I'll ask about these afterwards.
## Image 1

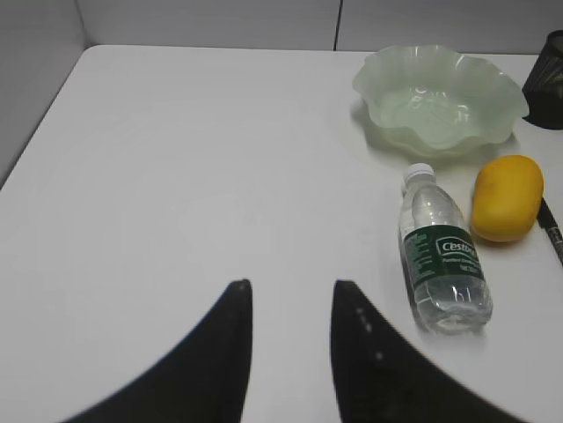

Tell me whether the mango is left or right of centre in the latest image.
right
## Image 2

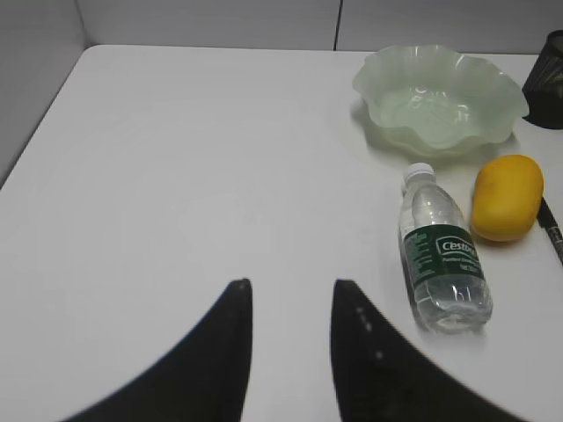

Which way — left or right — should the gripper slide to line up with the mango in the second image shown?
right
